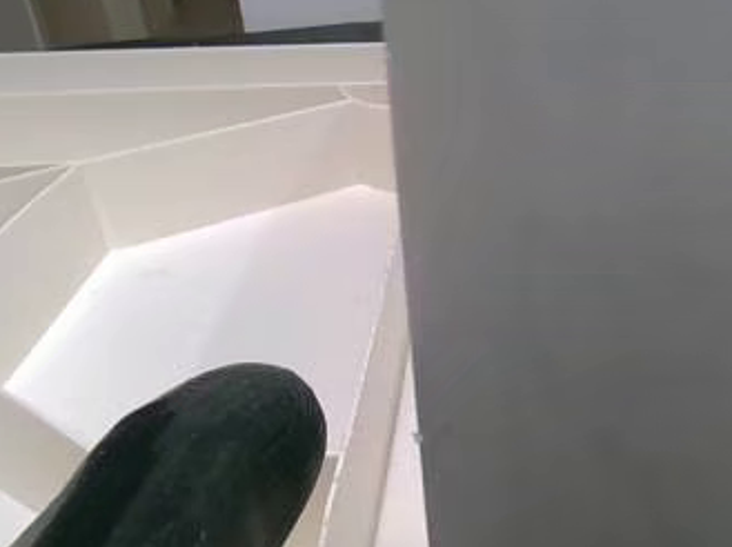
In camera coordinates, point (228,305) has a depth of twenty-five centimetres.
Point (537,250) has a depth from the camera of five centimetres.
As the crow flies, point (319,167) to point (150,279) is six centimetres.
